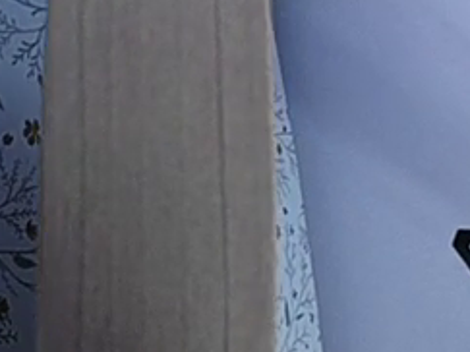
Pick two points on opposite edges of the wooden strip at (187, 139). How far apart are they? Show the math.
True span ≈ 2.5 cm
Opposite edges: (45, 139), (271, 139)
Apparent span = 271 - 45 = 226 px
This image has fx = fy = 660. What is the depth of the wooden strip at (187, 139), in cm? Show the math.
Distance from the camera = focal length × true span / apparent span = 660 × 2.5 / 226 = 7.3 cm
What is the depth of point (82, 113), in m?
0.073
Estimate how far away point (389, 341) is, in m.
0.785
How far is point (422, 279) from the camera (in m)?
0.773
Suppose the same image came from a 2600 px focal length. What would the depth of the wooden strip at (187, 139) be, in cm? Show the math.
Distance from the camera = focal length × true span / apparent span = 2600 × 2.5 / 226 = 28.8 cm
